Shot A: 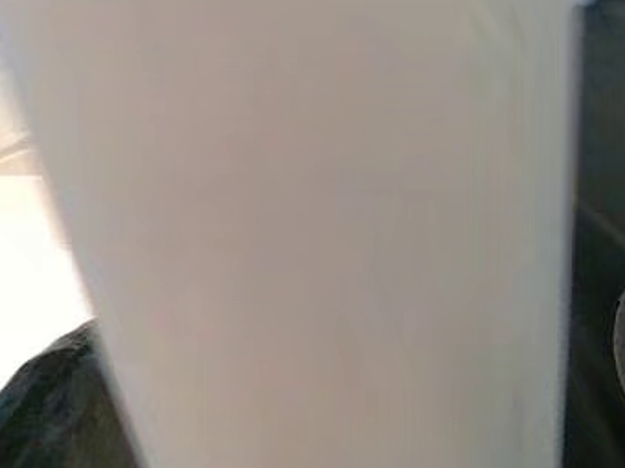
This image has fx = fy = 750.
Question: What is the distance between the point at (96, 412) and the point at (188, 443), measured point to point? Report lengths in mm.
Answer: 10

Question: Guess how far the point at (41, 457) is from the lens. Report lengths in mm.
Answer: 67

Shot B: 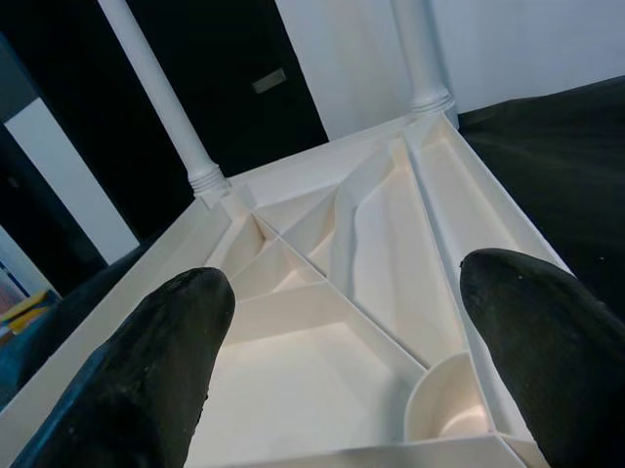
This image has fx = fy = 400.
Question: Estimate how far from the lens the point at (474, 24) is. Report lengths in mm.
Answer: 433

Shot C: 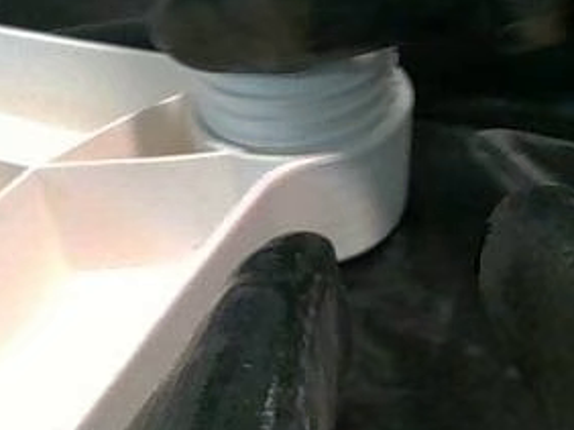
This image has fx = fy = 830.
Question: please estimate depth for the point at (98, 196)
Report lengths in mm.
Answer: 157

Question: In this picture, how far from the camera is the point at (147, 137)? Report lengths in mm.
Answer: 176

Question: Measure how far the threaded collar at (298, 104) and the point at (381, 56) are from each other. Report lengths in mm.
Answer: 19

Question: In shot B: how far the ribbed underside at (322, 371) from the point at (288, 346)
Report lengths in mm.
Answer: 34

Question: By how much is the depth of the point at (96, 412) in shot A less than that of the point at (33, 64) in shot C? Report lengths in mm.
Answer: 123

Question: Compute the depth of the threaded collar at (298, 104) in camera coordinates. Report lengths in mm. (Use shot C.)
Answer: 151

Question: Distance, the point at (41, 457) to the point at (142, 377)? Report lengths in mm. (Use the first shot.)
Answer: 11

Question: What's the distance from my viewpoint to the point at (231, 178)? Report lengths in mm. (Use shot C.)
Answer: 154

